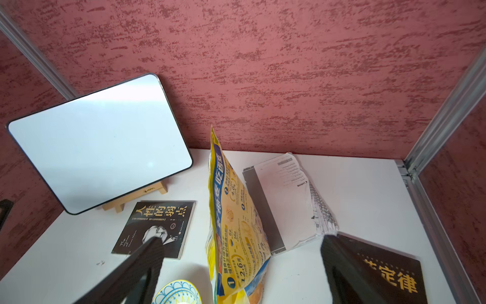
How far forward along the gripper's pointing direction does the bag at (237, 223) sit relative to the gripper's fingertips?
0.149 metres
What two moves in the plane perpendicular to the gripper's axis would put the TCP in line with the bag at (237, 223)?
0.007 metres left, 0.154 metres down
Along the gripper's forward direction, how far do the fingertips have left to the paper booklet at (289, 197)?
0.317 metres
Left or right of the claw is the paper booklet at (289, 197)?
Right
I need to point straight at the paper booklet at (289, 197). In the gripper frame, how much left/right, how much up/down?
0.137 metres right, 0.244 metres down
